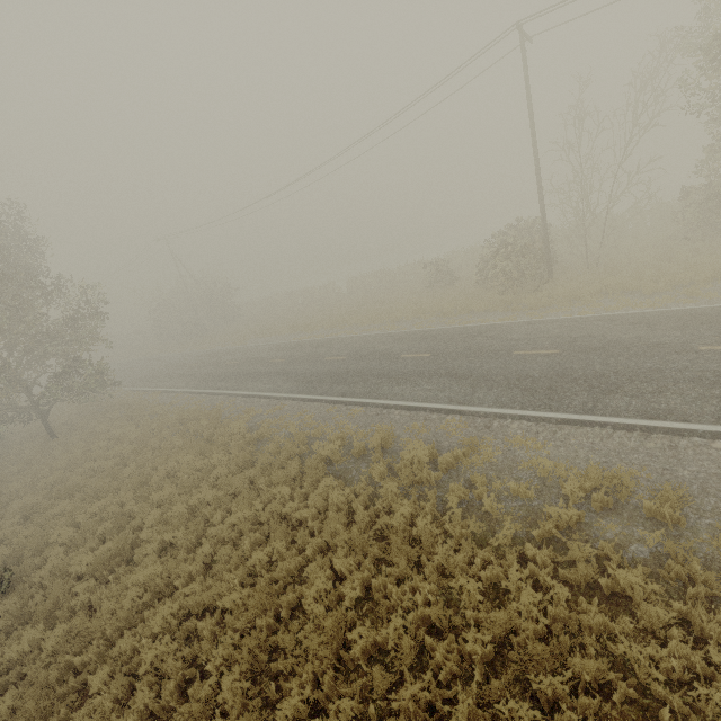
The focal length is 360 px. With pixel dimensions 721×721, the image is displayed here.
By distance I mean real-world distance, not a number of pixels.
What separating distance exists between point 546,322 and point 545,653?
42.0 ft

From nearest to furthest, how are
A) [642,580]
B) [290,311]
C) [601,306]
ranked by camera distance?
[642,580] < [601,306] < [290,311]

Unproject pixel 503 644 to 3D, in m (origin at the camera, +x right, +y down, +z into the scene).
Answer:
(2.17, 4.34, 5.50)

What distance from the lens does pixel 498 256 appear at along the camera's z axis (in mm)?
19828

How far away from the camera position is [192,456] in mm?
13391

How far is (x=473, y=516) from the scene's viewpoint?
23.9 feet

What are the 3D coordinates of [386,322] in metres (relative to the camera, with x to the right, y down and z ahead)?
(1.69, -2.42, 23.08)

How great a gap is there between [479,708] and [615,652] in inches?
79.4

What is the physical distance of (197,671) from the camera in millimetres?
6340

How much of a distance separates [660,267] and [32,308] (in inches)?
1208

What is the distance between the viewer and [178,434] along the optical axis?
16.3 meters

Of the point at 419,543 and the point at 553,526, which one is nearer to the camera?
the point at 553,526

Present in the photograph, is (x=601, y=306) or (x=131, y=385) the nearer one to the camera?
(x=601, y=306)

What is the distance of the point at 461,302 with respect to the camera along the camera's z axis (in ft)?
71.6

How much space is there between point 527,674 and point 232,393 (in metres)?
17.6

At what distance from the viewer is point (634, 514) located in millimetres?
6531

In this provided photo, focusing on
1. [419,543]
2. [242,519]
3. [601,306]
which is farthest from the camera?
[601,306]

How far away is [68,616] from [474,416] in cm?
1145

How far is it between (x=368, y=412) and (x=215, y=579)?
682 centimetres

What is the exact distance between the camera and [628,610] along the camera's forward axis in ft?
17.7

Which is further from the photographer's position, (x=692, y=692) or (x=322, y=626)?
(x=322, y=626)
